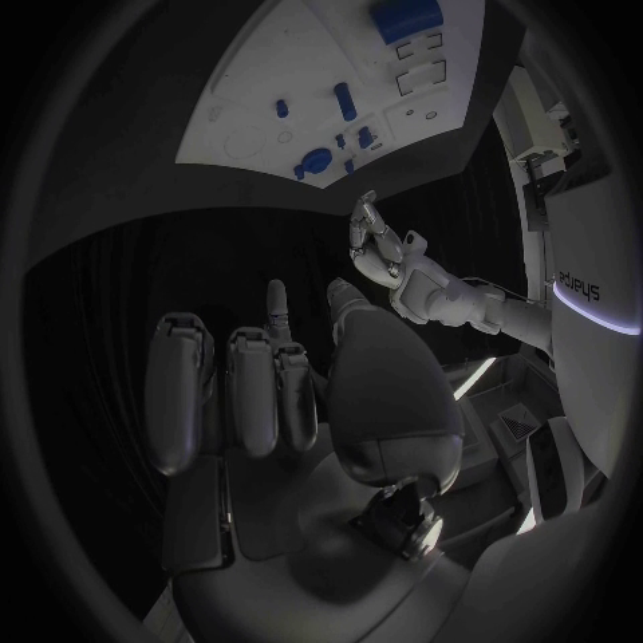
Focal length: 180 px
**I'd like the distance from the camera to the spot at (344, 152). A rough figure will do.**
Roughly 12 inches.

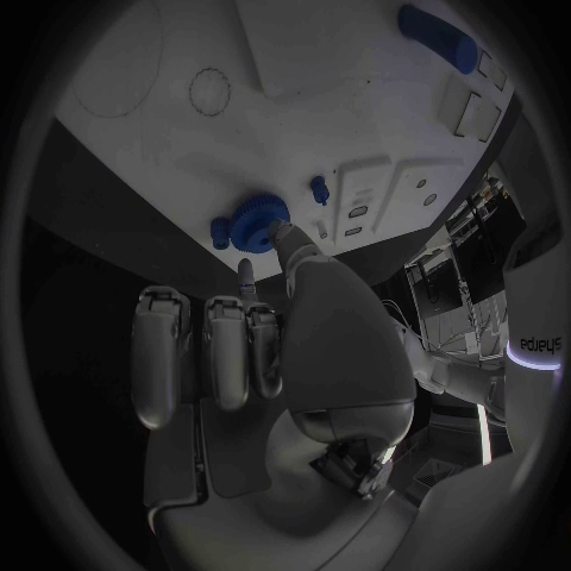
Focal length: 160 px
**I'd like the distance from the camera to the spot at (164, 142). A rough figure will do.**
Roughly 3 inches.

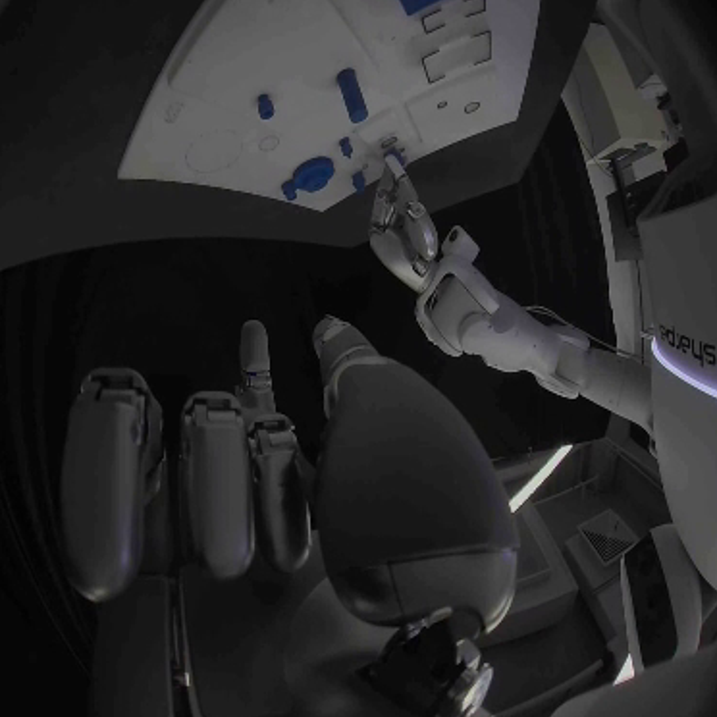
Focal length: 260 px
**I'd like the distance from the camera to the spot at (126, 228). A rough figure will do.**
Roughly 9 inches.

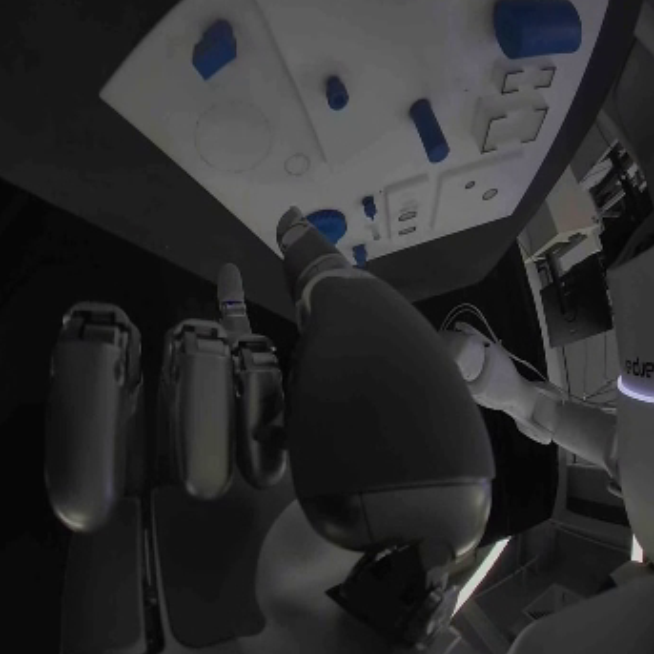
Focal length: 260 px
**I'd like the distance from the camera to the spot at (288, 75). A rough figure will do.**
Roughly 5 inches.

